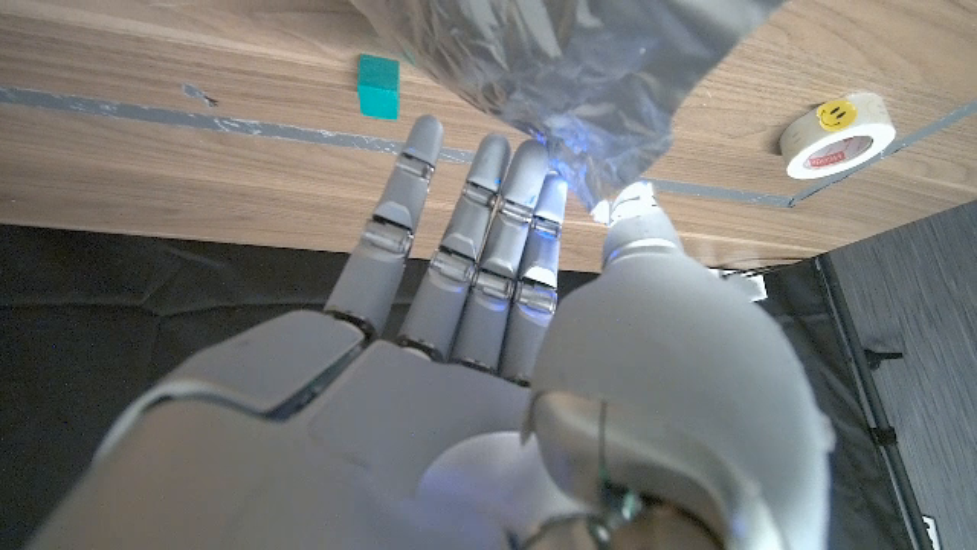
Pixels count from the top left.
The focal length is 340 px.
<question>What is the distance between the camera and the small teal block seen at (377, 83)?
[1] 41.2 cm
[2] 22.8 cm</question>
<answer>[2]</answer>
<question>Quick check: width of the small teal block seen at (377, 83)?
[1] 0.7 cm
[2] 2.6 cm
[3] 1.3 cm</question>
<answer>[2]</answer>
